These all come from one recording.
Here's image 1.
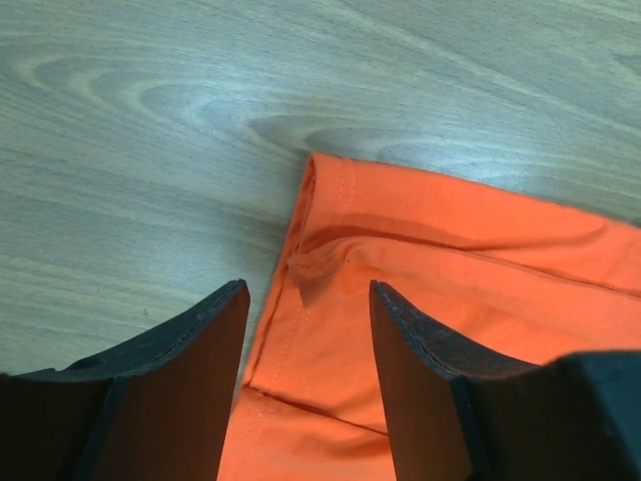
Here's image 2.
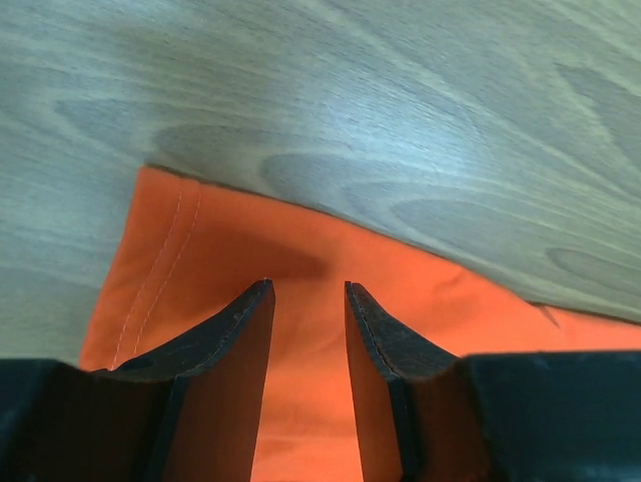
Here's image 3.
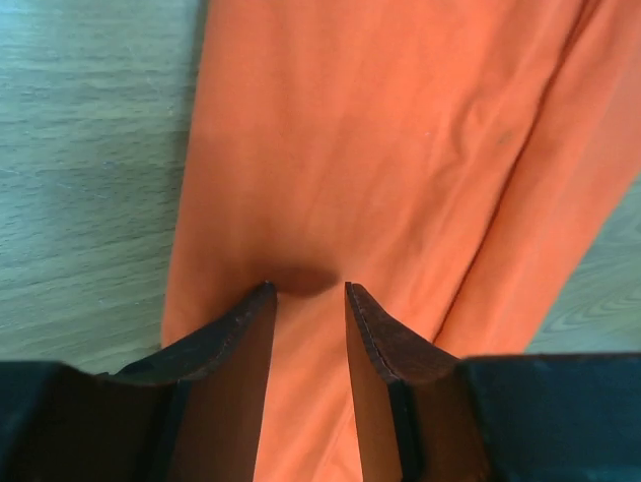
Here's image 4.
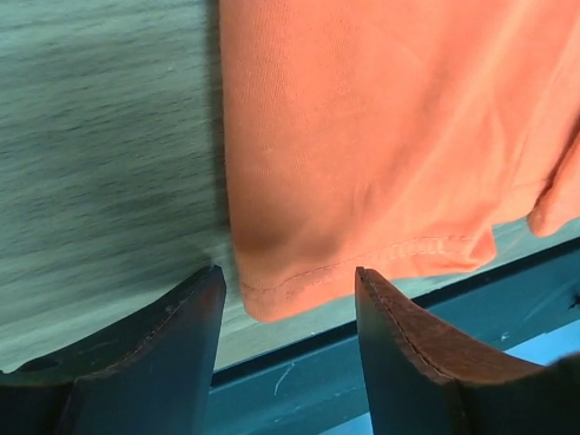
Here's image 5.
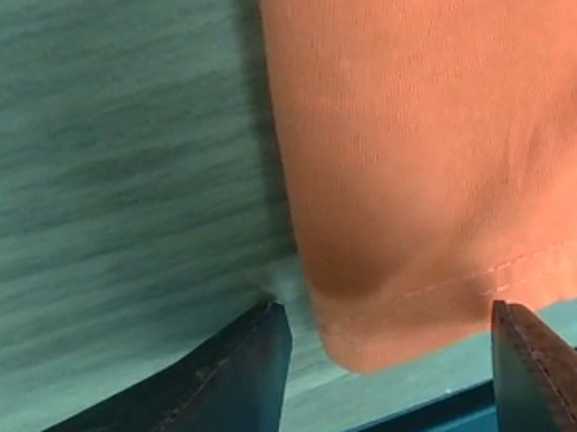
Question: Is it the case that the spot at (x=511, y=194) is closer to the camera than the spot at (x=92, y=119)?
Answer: No

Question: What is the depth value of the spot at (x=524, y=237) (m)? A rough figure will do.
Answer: 0.15 m

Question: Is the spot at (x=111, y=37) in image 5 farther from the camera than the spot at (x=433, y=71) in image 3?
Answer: No

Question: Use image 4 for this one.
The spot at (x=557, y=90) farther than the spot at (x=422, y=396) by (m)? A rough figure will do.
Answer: 0.08 m

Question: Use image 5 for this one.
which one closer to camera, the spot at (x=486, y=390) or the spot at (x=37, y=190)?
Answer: The spot at (x=37, y=190)

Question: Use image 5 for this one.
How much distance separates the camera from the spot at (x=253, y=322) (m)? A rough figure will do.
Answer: 0.13 m

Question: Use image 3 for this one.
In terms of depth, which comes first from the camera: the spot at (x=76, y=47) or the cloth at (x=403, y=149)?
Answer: The spot at (x=76, y=47)

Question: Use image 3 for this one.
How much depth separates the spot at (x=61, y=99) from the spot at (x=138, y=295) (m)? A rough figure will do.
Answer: 0.03 m

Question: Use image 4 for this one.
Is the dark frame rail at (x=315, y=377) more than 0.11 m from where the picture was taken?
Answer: Yes

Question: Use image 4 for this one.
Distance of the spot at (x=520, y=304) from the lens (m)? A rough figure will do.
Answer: 0.30 m

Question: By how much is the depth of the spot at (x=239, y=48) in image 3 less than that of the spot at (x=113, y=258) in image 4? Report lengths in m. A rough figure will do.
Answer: 0.03 m

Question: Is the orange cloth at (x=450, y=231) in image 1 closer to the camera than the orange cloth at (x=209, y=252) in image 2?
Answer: No

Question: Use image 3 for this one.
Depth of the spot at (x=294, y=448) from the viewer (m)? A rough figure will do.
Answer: 0.20 m

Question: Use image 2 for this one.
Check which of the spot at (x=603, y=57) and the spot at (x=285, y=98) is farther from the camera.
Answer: The spot at (x=603, y=57)

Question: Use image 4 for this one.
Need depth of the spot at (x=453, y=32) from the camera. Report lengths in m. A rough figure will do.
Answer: 0.11 m

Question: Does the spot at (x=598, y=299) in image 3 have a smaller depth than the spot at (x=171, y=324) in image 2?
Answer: No

